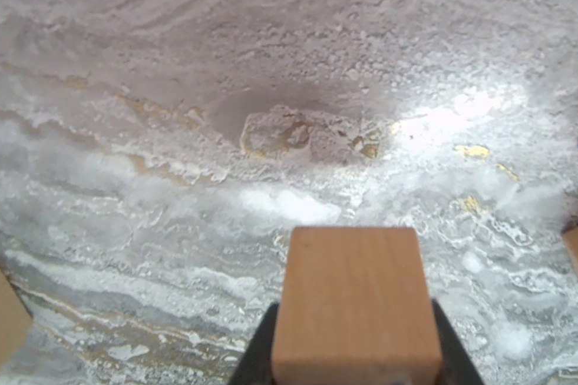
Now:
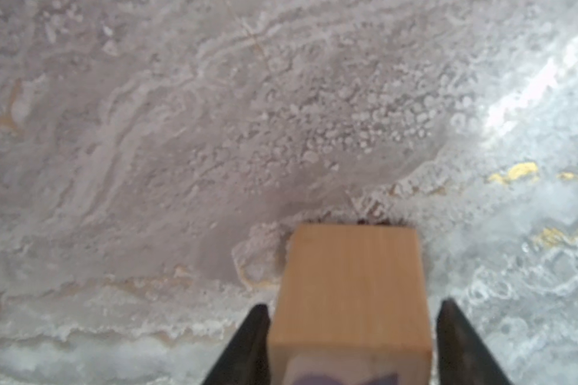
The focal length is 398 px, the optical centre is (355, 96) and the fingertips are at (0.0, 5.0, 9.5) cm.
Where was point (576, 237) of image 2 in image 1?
[483, 210]
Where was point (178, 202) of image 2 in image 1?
[229, 57]
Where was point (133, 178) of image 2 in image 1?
[204, 19]
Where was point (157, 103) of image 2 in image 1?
out of view
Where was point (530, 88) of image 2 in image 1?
[512, 100]
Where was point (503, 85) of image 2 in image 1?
[499, 90]
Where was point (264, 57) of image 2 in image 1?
out of view
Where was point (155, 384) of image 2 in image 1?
[101, 200]
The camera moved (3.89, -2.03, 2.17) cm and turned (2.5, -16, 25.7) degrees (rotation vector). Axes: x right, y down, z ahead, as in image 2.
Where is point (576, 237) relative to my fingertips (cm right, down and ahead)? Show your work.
Same point in image 1: (483, 210)
Lens distortion: small
Without the rotation = (483, 210) rotated by (-2.5, 16, -25.7) degrees = (671, 142)
Disparity in x = 671 − 576 = 95 px
Pixels from centre = 671 − 355 = 316 px
Depth = (focal length × move right − pixels from centre × move ahead) ÷ disparity = (398 × 3.89 − 316 × 2.17) ÷ 95 = (1548.22 − 685.72) ÷ 95 = 862.5 ÷ 95 = 9.1 cm
Right of the camera ≈ 5.1 cm
Down from the camera ≈ 3.0 cm
From the fingertips = (right, down, depth) − fingertips = (5.1, 3.0, 9.1) − (0.0, 5.0, 9.5) = (5.1, -2.0, -0.4) cm
Between the fingers? no
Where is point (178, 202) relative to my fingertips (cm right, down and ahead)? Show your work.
Same point in image 1: (229, 57)
Lens distortion: small
Without the rotation = (229, 57) rotated by (-2.5, 16, -25.7) degrees = (340, 107)
Disparity in x = 340 − 178 = 162 px
Pixels from centre = 340 − 355 = -15 px
Depth = (focal length × move right − pixels from centre × move ahead) ÷ disparity = (398 × 3.89 − (-15) × 2.17) ÷ 162 = (1548.22 − (-32.55)) ÷ 162 = 1580.77 ÷ 162 = 9.8 cm
Right of the camera ≈ -4.4 cm
Down from the camera ≈ 2.4 cm
From the fingertips = (right, down, depth) − fingertips = (-4.4, 2.4, 9.8) − (0.0, 5.0, 9.5) = (-4.4, -2.6, 0.3) cm
Between the fingers? no
